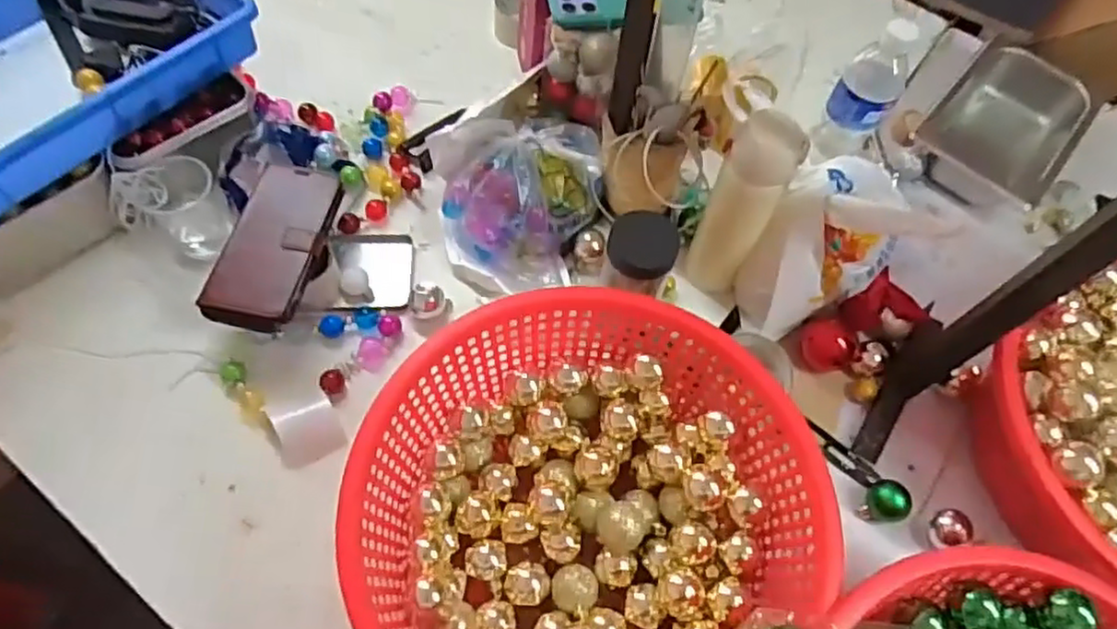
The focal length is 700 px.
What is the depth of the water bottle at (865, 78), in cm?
76.8
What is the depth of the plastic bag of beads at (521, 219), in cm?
77.4
